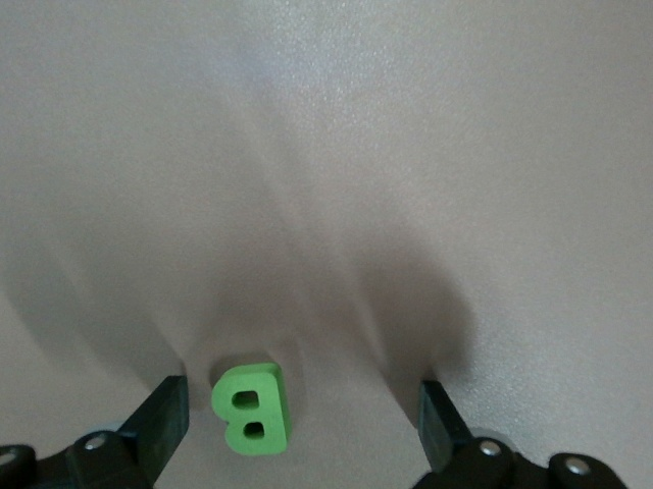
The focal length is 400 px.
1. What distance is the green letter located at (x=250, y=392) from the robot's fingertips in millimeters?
29
